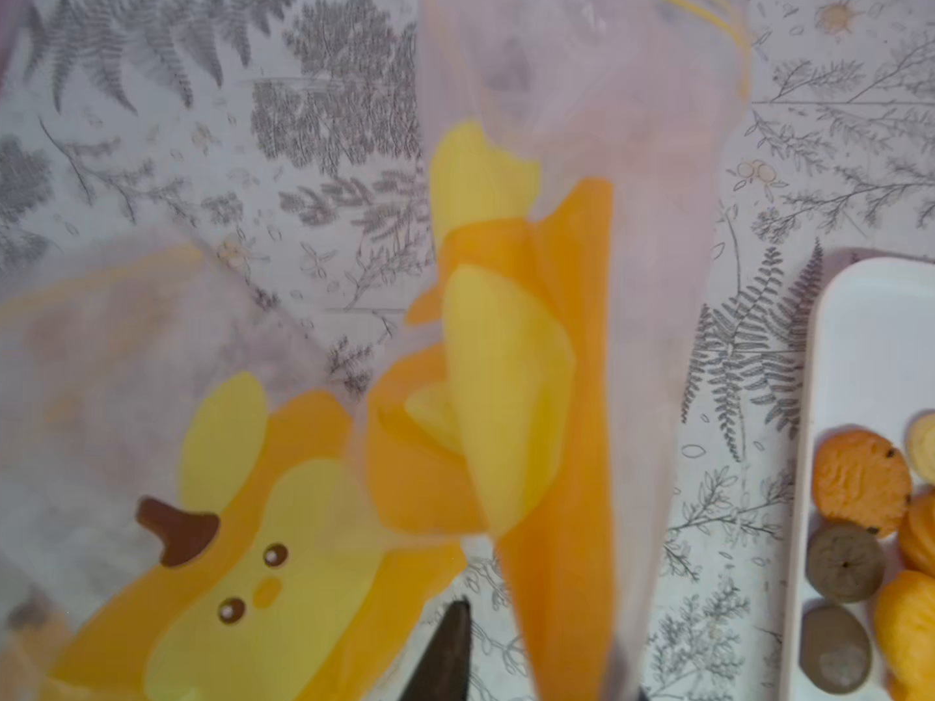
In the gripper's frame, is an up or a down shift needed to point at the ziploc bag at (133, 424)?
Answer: down
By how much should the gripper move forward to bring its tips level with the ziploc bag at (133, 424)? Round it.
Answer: 4 inches
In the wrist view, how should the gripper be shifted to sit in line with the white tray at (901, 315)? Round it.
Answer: right: 7 inches; up: 1 inch
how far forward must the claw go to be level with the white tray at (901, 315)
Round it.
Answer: 5 inches
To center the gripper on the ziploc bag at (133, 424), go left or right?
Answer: left
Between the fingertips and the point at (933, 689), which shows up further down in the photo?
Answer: the point at (933, 689)
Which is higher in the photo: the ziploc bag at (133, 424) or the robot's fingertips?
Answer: the ziploc bag at (133, 424)
